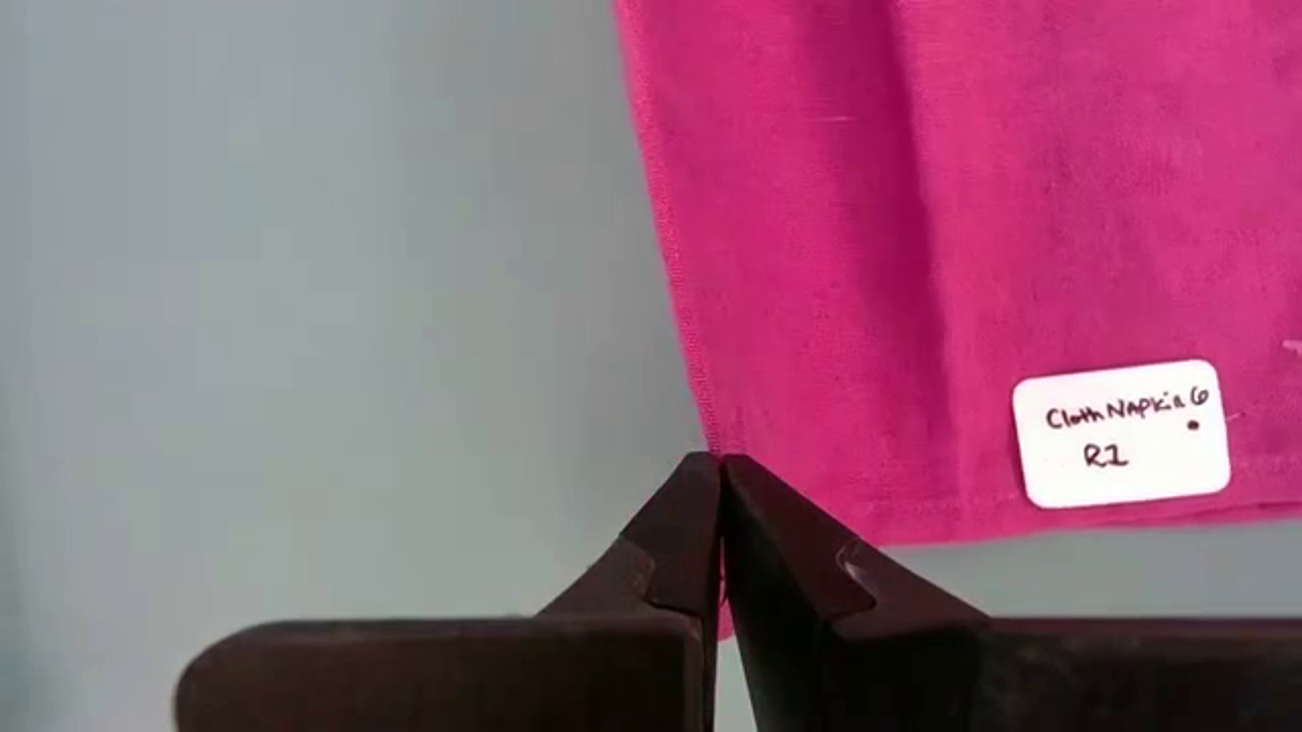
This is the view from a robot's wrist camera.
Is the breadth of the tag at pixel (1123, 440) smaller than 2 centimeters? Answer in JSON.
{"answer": false}
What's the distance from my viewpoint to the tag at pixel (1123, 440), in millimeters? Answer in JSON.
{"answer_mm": 157}
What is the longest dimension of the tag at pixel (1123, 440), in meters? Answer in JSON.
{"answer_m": 0.047}
